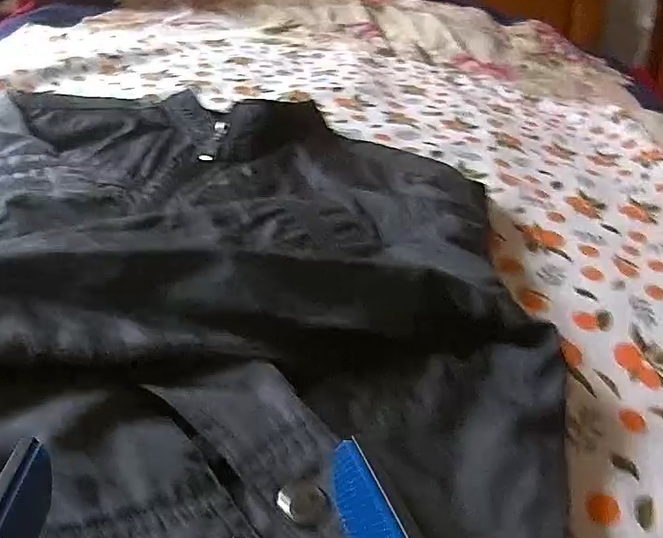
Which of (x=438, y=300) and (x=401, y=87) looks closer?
(x=438, y=300)

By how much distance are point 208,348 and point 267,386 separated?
0.04 m

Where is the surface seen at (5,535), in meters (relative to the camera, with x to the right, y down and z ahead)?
(-0.052, 0.045, 0.075)

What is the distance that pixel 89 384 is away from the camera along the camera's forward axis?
21.4 cm

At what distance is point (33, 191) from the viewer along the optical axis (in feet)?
1.13

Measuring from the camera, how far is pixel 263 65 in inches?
33.69

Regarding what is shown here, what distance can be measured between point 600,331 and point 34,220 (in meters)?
0.40

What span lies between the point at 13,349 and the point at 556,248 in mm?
420

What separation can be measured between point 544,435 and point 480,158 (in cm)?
42.4

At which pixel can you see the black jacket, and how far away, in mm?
(156, 267), 254 mm

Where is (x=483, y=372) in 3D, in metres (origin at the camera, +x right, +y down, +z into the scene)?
(0.080, 0.051, 0.280)

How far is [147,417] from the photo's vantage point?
0.682ft

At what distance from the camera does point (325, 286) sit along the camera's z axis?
276 millimetres

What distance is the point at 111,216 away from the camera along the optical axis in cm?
34.4

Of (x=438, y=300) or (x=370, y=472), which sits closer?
(x=370, y=472)

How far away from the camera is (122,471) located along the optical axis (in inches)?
6.98

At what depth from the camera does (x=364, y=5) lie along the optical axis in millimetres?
1395

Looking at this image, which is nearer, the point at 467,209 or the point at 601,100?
the point at 467,209
